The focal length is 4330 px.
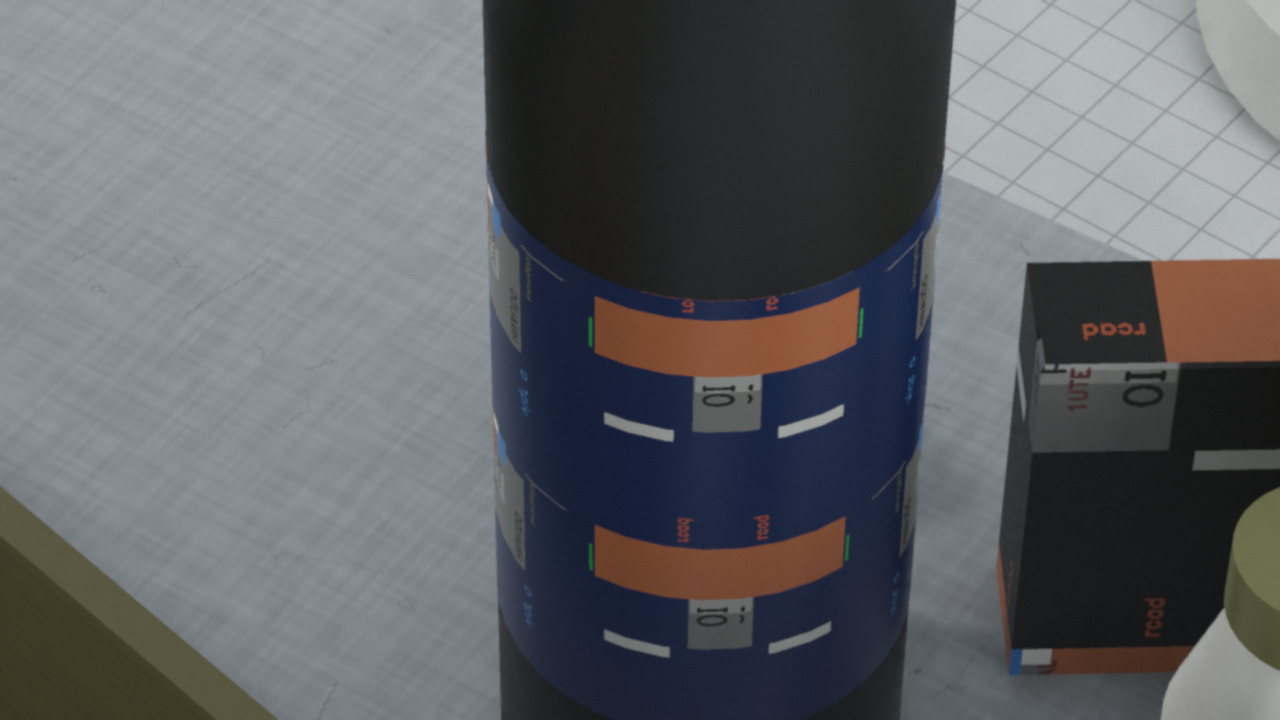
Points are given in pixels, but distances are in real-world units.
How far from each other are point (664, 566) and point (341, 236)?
0.650 ft

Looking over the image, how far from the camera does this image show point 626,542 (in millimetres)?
736

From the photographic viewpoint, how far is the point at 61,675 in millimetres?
768

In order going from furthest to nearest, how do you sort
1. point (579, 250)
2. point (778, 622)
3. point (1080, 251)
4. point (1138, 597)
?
1. point (1080, 251)
2. point (1138, 597)
3. point (778, 622)
4. point (579, 250)

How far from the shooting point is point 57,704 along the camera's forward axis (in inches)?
30.58

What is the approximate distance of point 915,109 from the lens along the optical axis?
682 mm

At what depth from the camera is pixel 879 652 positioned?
30.65 inches

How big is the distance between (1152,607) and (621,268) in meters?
0.17

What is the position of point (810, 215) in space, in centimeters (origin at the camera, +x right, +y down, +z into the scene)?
(2.7, -2.3, 68.1)

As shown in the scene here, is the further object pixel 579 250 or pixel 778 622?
pixel 778 622

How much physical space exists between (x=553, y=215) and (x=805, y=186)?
0.141ft

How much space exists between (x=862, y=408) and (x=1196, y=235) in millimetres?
214

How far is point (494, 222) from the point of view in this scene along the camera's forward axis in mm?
715

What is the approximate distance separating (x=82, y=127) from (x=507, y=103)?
10.58 inches

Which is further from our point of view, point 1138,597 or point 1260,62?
point 1260,62

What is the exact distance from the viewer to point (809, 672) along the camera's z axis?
764 mm

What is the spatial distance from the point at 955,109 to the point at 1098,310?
0.561ft

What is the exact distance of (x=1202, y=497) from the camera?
2.610 feet

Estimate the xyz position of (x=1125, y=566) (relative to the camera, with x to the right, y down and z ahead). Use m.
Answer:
(0.091, 0.039, 0.809)

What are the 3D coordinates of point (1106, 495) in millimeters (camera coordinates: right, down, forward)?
(85, 25, 794)

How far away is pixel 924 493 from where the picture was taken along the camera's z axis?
0.86m

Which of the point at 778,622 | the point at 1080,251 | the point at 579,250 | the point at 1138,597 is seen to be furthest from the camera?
the point at 1080,251
